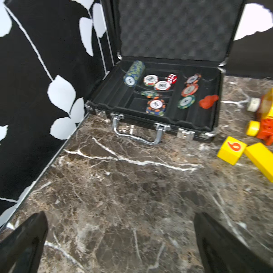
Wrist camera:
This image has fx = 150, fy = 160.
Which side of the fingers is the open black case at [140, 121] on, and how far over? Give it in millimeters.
right: 45 mm
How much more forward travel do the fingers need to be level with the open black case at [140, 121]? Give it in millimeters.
approx. 237 mm
